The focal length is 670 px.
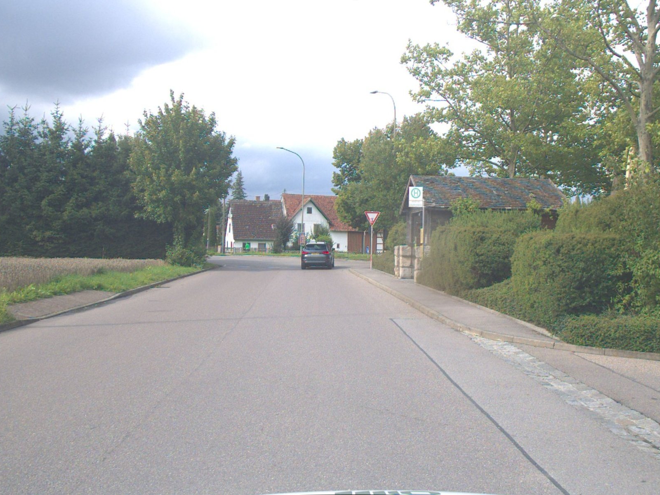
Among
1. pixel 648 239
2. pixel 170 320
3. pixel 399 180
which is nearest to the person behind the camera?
pixel 648 239

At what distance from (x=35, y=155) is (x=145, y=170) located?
26.3 ft

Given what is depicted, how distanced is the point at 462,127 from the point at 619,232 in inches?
925

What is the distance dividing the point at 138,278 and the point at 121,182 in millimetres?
19344

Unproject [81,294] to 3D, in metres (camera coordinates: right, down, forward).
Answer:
(-6.86, 1.23, 18.61)

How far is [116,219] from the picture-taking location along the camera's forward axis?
4095 centimetres

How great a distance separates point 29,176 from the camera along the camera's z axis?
40.2 m

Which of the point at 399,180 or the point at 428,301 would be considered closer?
the point at 428,301

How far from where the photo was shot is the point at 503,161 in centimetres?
3355

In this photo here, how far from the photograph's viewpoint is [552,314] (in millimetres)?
10382

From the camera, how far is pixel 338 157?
5450 cm

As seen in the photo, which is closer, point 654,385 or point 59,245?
point 654,385

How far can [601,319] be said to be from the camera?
9.67 m

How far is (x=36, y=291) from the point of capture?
16464 mm

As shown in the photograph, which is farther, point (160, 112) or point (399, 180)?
point (160, 112)

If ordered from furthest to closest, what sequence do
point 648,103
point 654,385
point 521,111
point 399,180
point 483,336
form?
point 399,180, point 521,111, point 648,103, point 483,336, point 654,385

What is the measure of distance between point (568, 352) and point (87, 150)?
1513 inches

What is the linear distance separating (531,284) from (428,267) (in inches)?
407

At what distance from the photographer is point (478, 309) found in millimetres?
14556

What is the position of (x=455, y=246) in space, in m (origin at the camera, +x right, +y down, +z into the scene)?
(3.18, -0.01, 16.75)

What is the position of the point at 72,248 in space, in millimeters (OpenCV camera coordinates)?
(-15448, 23, 40586)

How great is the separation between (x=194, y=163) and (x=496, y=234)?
2555 centimetres

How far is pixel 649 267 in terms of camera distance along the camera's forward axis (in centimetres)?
917
